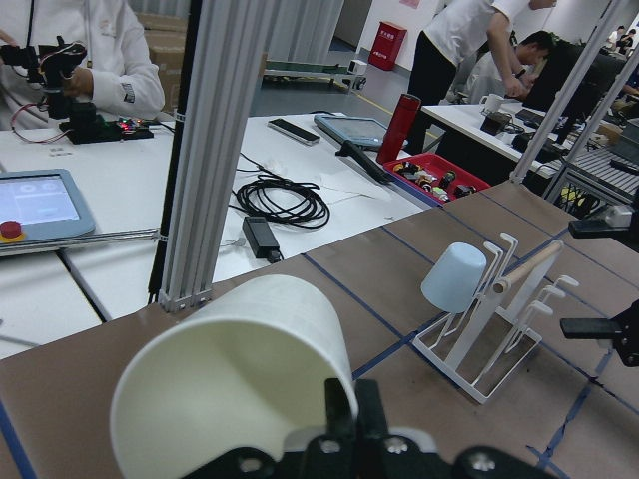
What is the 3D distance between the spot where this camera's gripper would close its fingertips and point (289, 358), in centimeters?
6.4

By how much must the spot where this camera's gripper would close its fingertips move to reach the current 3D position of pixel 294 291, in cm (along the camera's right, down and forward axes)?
(-2.4, -3.6, 3.8)

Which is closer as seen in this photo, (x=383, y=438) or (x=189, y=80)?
(x=383, y=438)

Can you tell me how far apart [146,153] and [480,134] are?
152.3cm

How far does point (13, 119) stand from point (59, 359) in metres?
0.782

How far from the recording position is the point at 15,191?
0.807 metres

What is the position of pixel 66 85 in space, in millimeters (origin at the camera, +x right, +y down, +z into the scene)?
(-595, -364, 1075)

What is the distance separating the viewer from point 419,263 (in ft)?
2.986

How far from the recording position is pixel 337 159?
4.642 feet

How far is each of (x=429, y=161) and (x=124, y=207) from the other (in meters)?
0.996

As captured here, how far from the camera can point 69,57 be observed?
1036 millimetres

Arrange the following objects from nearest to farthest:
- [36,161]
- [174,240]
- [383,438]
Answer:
[383,438] → [174,240] → [36,161]

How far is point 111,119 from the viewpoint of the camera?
1202 mm

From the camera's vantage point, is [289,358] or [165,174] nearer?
[289,358]

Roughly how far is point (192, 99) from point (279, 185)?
27.14 inches

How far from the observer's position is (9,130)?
3.527 ft

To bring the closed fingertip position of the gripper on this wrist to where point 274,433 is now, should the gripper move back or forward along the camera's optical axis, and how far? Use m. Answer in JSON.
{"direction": "forward", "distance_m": 0.042}

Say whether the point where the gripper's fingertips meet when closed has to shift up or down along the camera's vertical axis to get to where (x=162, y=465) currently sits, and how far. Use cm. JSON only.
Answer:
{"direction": "down", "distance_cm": 2.5}

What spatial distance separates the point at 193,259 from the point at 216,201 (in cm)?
8.4

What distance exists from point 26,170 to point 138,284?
0.398 metres

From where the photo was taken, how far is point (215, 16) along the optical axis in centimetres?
41.6

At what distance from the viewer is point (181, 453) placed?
0.179 metres

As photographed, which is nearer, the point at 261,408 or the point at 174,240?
the point at 261,408

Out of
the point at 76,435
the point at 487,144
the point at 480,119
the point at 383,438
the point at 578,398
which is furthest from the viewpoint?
the point at 480,119

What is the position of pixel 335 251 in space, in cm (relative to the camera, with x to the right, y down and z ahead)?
(2.6, 2.0, 85.8)

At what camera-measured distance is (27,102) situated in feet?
3.768

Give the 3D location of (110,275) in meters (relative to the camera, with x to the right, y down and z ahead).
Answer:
(-0.344, 0.056, 0.753)
